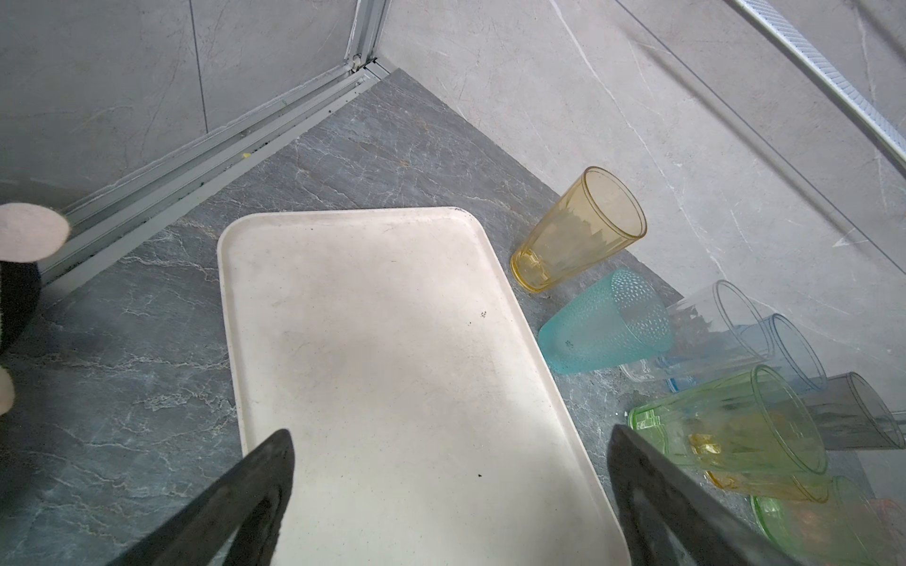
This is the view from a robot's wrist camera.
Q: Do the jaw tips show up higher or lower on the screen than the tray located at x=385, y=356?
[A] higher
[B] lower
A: B
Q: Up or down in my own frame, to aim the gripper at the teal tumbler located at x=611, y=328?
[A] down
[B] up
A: A
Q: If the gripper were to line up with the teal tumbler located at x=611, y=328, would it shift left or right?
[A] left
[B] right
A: B
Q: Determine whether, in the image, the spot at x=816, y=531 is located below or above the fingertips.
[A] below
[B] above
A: A
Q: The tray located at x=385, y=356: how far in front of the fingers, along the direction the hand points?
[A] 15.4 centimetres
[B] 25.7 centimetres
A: A
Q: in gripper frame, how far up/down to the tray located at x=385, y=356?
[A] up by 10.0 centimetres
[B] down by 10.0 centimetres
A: B
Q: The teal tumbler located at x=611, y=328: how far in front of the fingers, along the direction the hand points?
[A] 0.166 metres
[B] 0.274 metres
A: A
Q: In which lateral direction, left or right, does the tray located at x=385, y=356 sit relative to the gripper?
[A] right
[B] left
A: B
